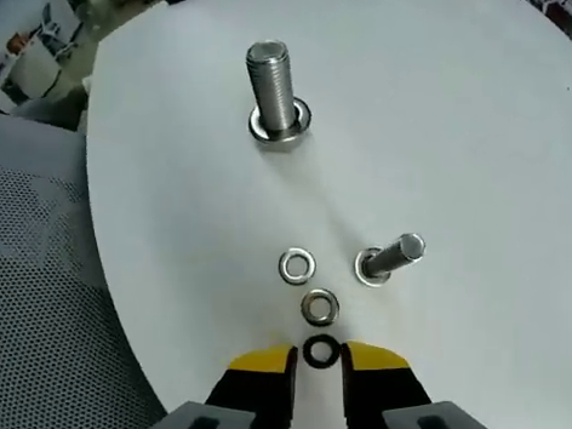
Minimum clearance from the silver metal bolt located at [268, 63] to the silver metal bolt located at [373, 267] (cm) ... 7.7
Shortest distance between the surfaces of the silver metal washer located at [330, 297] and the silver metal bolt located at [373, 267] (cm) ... 1.5
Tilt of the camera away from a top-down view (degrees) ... 19
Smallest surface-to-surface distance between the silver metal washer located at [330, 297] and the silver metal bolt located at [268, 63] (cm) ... 8.6
